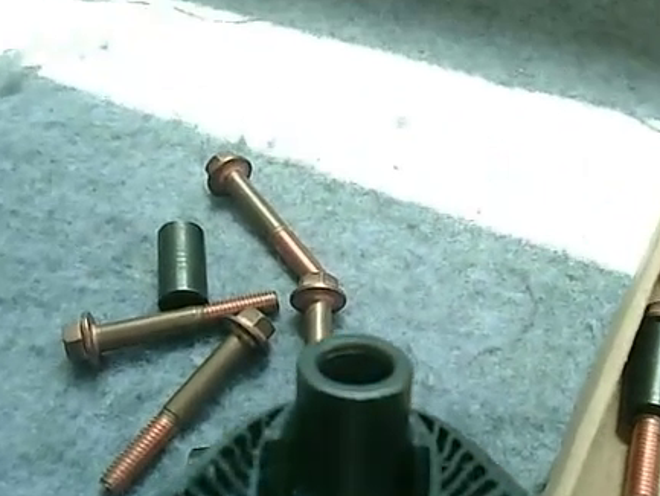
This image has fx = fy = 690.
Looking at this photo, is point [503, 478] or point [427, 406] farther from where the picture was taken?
point [427, 406]
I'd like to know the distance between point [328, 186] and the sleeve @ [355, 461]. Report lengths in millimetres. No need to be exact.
about 207 mm
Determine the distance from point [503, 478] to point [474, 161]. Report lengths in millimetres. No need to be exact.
about 230 mm
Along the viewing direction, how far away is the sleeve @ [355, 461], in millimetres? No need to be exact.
about 108 mm
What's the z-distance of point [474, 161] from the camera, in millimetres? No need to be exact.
about 314 mm
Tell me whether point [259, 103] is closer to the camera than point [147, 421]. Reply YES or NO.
NO
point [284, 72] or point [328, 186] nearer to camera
point [328, 186]
